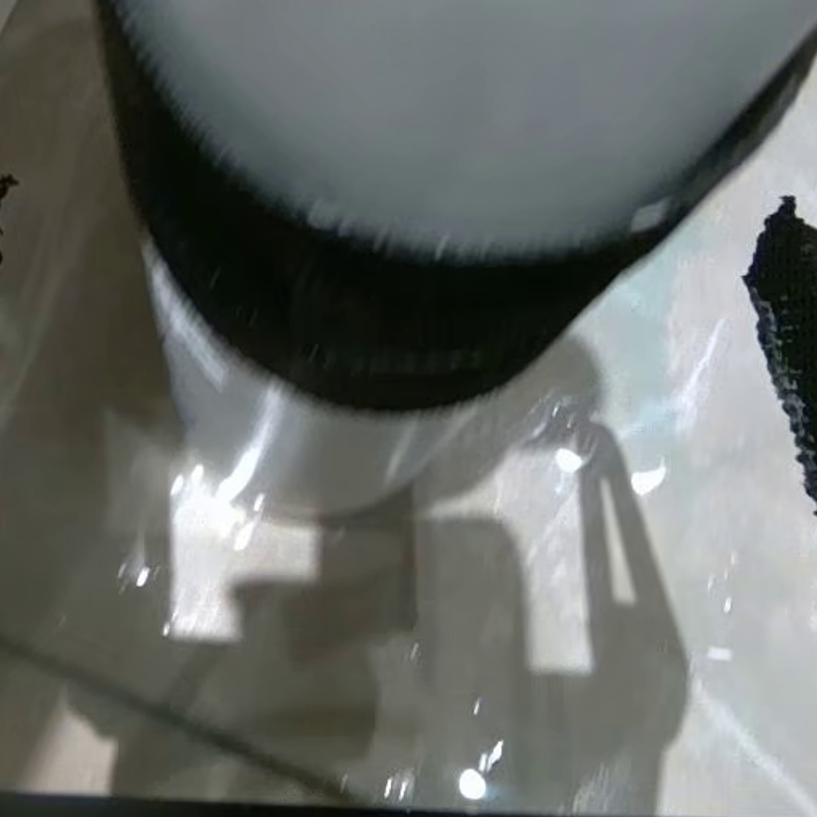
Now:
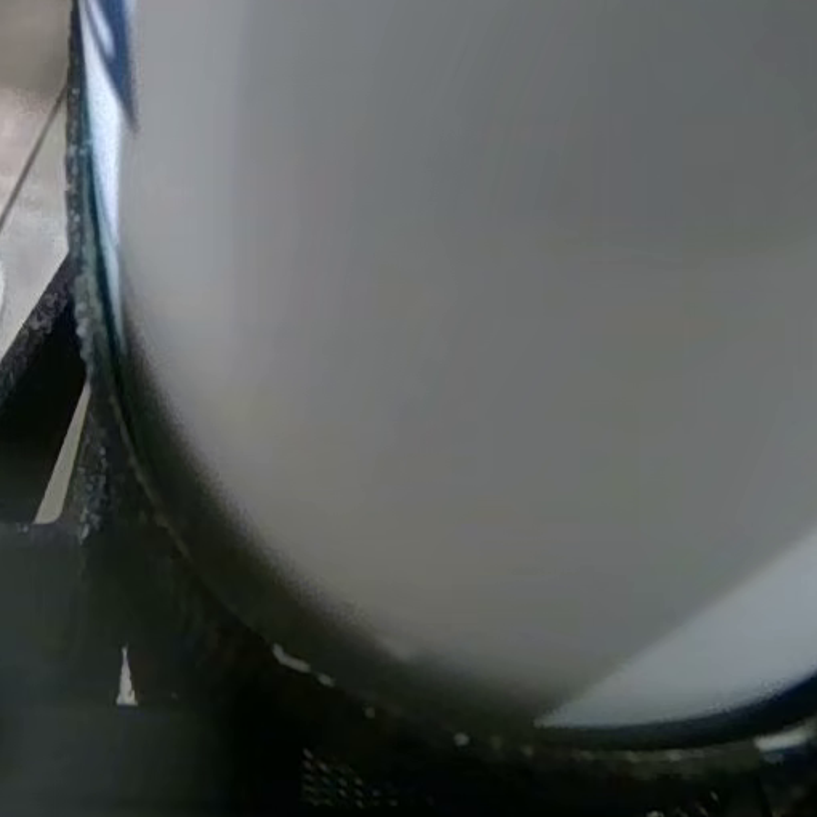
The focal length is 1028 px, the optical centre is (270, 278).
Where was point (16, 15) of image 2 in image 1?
out of view
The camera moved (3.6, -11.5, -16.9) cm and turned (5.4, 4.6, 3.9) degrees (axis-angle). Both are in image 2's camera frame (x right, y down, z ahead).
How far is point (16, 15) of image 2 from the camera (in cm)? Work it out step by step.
Match in image 1: out of view, so can't triangulate
Estimated depth ≈ 54.2 cm
